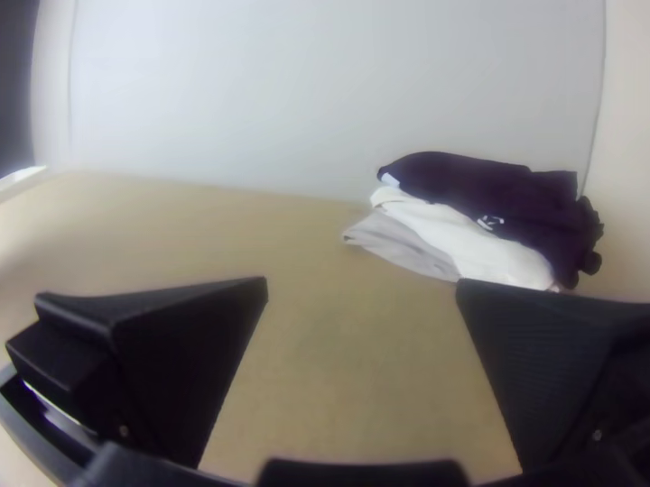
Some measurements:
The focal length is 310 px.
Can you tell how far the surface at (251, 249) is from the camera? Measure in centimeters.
39.9 centimeters from the camera.
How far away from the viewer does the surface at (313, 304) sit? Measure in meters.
Depth: 0.309 meters.
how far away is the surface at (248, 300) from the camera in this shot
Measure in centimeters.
Somewhere near 9.7 centimeters.
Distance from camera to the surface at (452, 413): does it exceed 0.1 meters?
yes
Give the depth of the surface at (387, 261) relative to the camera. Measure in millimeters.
Looks like 382 millimeters.
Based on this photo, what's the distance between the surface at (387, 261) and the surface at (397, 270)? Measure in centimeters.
Just about 2.0 centimeters.
